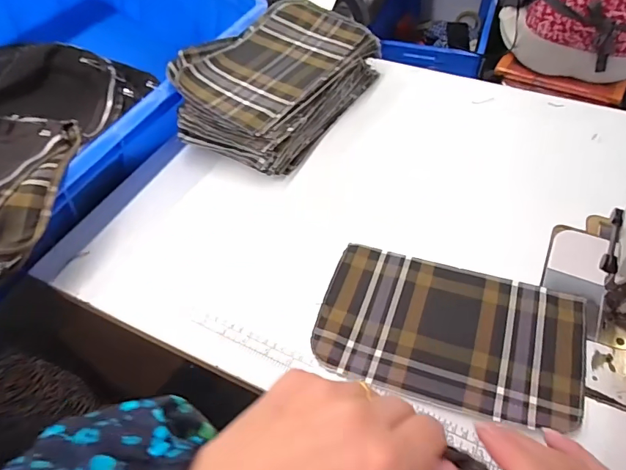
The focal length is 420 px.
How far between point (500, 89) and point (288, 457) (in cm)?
61.1

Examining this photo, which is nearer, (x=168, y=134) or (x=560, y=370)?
(x=560, y=370)

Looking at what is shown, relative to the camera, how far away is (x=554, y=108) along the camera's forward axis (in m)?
0.550

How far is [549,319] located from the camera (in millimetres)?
375

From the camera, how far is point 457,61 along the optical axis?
1.117 meters

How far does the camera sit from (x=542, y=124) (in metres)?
0.558

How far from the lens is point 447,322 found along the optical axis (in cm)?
39.5

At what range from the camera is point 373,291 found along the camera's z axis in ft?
1.396

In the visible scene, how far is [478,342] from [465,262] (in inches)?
4.03

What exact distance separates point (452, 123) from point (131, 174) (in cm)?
45.4

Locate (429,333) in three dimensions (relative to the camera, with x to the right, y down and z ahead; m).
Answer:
(0.115, 0.095, 0.391)

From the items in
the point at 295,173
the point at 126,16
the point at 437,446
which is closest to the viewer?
the point at 437,446

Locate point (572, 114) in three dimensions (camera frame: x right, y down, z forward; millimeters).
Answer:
(355, -164, 530)

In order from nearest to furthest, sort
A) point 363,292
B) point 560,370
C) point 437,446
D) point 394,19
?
point 437,446 → point 560,370 → point 363,292 → point 394,19

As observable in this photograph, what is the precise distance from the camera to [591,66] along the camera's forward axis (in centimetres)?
90.5

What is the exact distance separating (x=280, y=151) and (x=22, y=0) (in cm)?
53.5

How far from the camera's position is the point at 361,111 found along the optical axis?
23.65 inches

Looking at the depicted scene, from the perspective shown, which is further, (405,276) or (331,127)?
(331,127)

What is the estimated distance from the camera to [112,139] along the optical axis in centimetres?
52.3

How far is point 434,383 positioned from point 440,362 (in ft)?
0.066

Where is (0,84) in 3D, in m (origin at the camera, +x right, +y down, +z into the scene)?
(-0.412, -0.201, 0.619)

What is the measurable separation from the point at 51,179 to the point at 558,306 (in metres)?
0.528

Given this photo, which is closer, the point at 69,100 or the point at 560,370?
the point at 560,370
